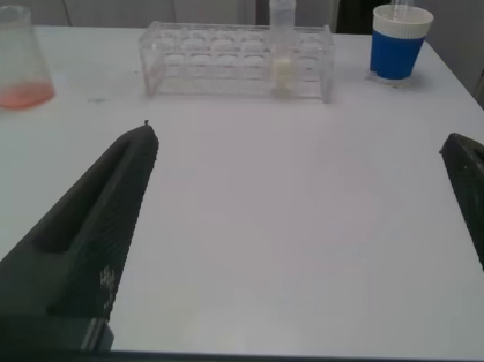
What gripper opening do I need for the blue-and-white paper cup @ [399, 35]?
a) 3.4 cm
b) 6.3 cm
b
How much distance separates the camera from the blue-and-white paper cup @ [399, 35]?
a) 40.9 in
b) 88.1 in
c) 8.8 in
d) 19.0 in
d
